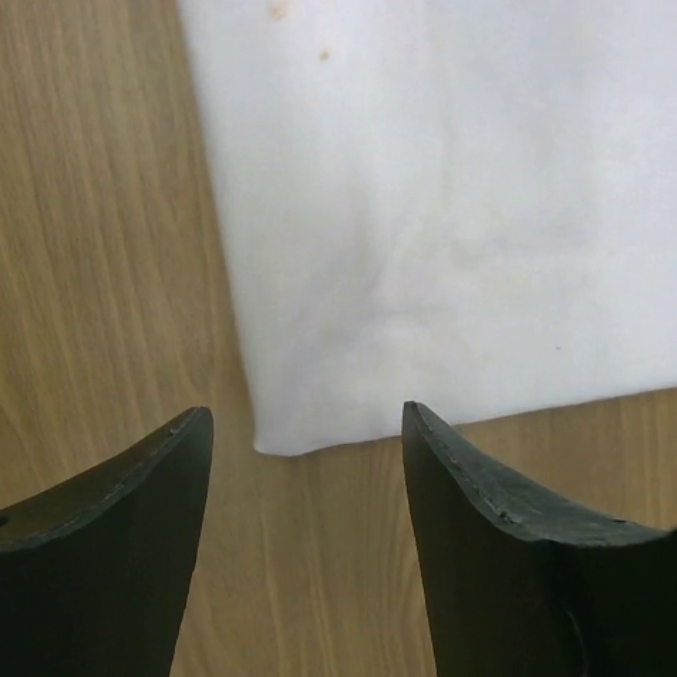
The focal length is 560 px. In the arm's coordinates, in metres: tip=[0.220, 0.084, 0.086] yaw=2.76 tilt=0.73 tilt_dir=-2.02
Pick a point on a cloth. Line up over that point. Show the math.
Cloth: pixel (498, 206)
Going straight down, the gripper lands at: (301, 372)
Offset right in the picture ≈ 0.071 m
Offset up in the picture ≈ 0.060 m
Picture right, in the arm's axes = (cos(yaw), sin(yaw)) = (cos(2.76), sin(2.76)) = (-0.928, 0.372)
Picture up, in the arm's axes = (-sin(yaw), cos(yaw)) = (-0.372, -0.928)
Move = offset right * picture right + offset up * picture up = 0.071 * (-0.928, 0.372) + 0.060 * (-0.372, -0.928) = (-0.088, -0.029) m
Goal = tip + move = (0.220, 0.084) + (-0.088, -0.029) = (0.132, 0.055) m
Distance to move = sqrt((-0.088)^2 + (-0.029)^2) = 0.093 m
Lined up before the move (within 0.02 m)? 0.093 >= 0.02, so no
